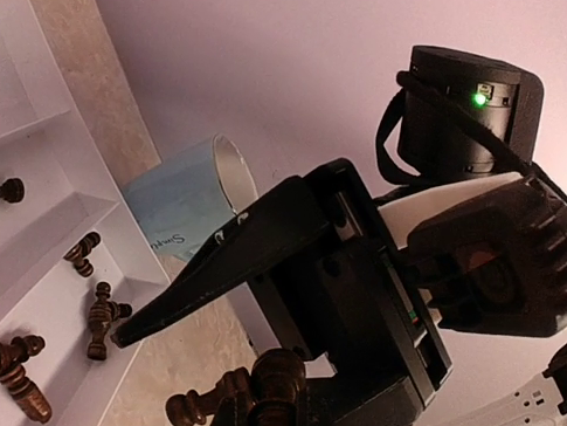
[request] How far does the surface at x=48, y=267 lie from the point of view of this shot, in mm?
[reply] 218 millimetres
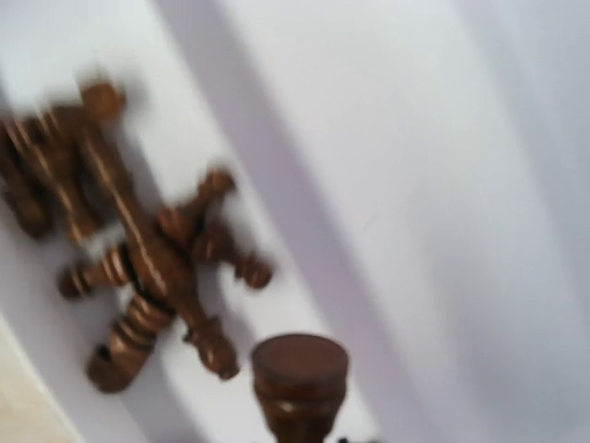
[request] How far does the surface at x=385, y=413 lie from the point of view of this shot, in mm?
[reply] 169 millimetres
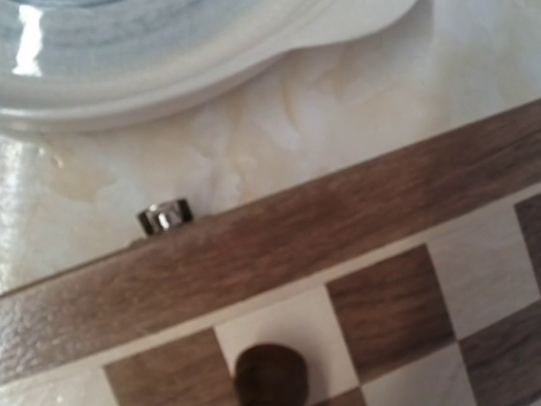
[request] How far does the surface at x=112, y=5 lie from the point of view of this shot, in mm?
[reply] 136 millimetres
